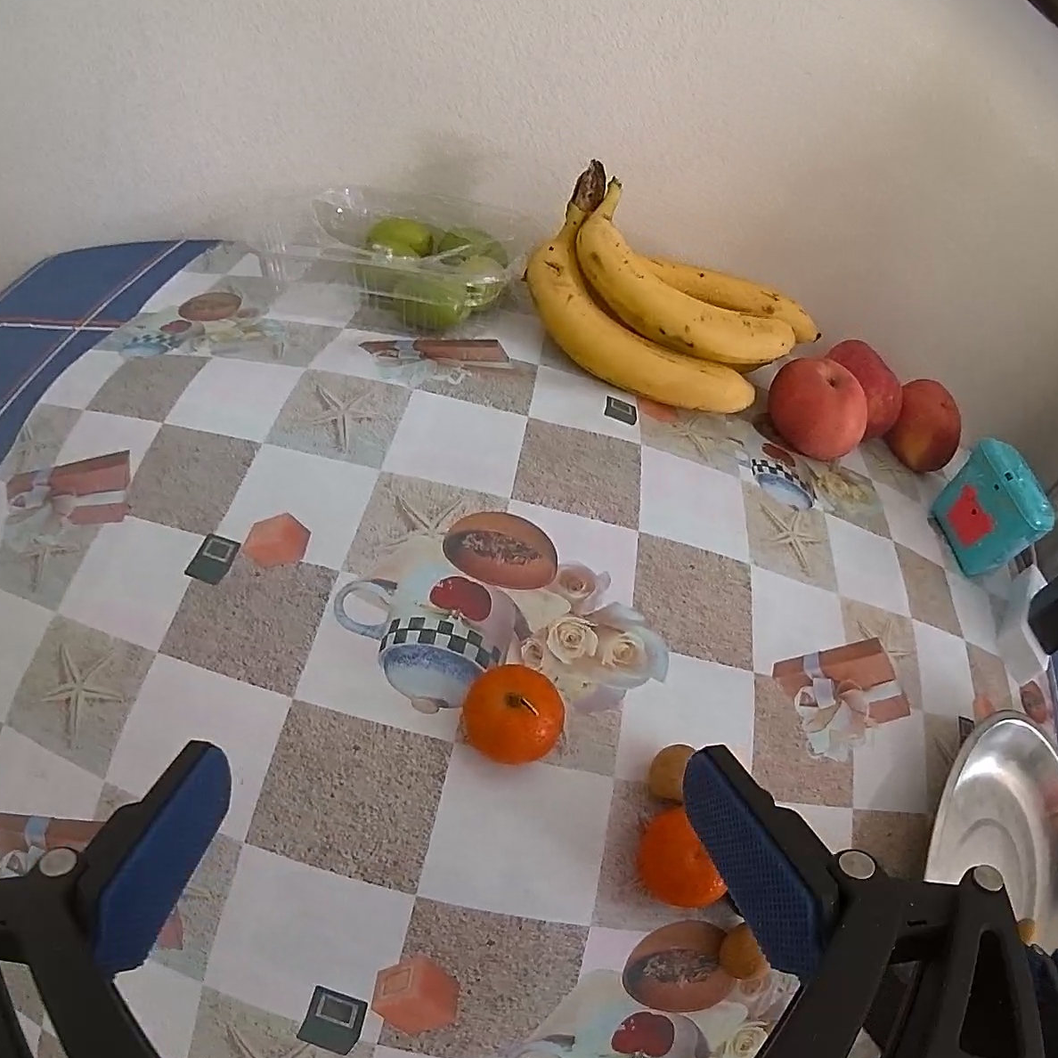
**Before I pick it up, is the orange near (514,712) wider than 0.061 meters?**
No

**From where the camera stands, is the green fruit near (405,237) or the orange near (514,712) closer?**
The orange

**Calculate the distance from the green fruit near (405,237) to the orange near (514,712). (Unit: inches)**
Roughly 14.2 inches

